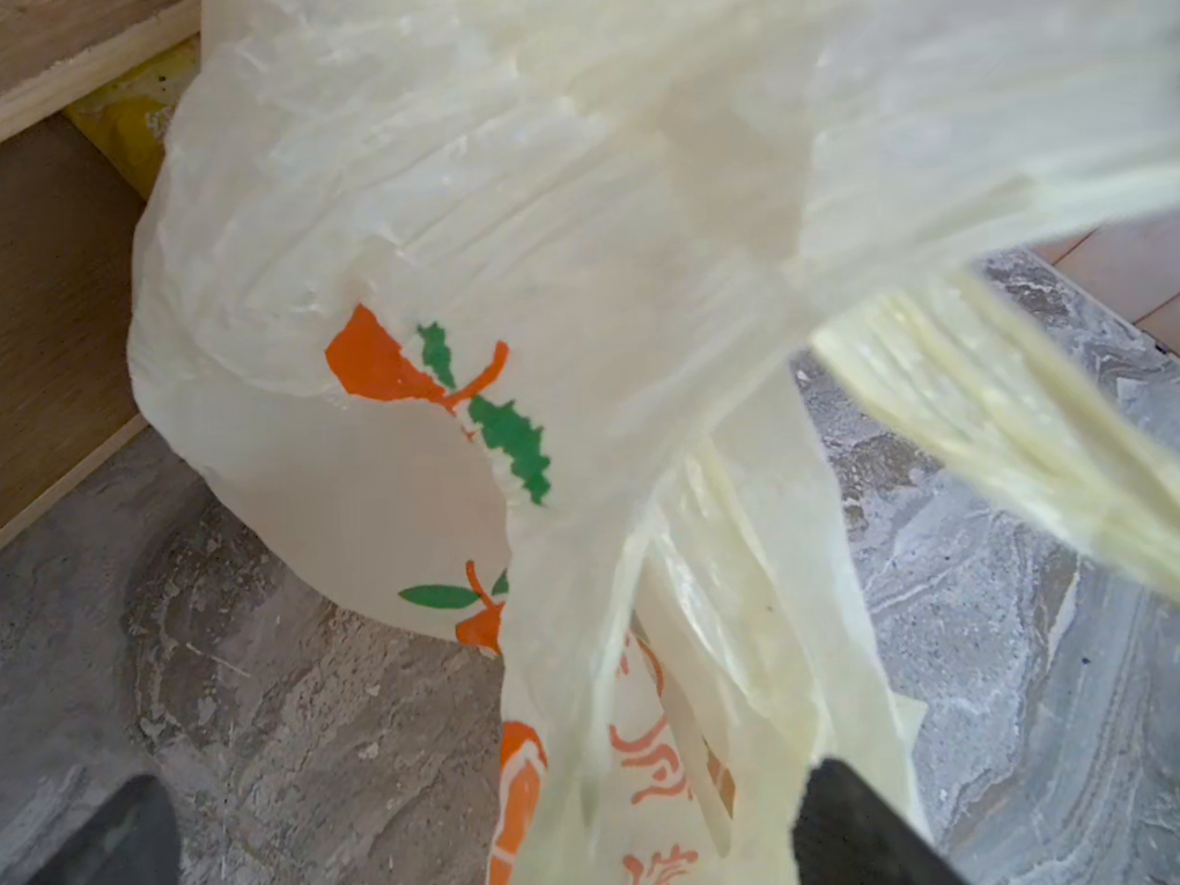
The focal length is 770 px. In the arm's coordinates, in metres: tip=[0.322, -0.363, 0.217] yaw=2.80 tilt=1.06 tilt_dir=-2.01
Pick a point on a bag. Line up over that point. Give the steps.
Bag: pixel (658, 64)
Where the gripper would land: (373, 876)
Error right in the picture ≈ 0.008 m
Error up in the picture ≈ 0.057 m
Picture right, in the arm's axes = (cos(yaw), sin(yaw)) = (cos(2.80), sin(2.80)) = (-0.942, 0.335)
Picture up, in the arm's axes = (-sin(yaw), cos(yaw)) = (-0.335, -0.942)
Move = error right × picture right + error up × picture up = 0.008 × (-0.942, 0.335) + 0.057 × (-0.335, -0.942) = (-0.027, -0.051) m
Goal = tip + move = (0.322, -0.363) + (-0.027, -0.051) = (0.295, -0.414) m
Distance to move = √((-0.027)² + (-0.051)²) = 0.058 m
Already lined up (within 0.02 m)? 0.058 ≥ 0.02, so no
